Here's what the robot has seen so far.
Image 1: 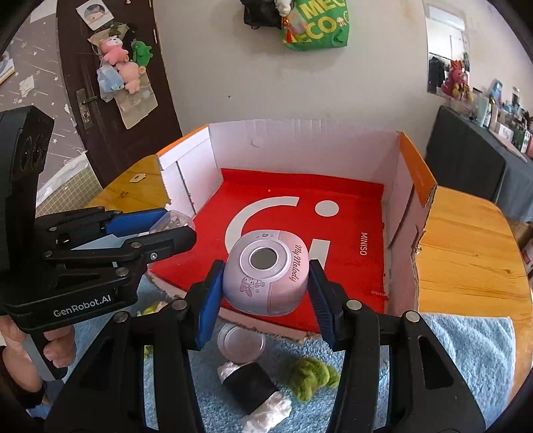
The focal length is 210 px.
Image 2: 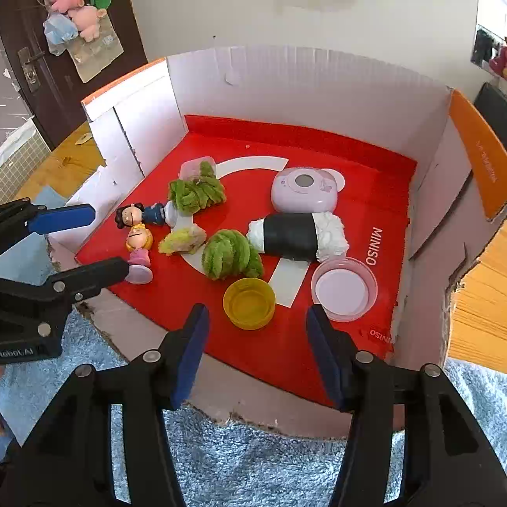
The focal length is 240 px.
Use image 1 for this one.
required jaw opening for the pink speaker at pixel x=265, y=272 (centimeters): 4.6
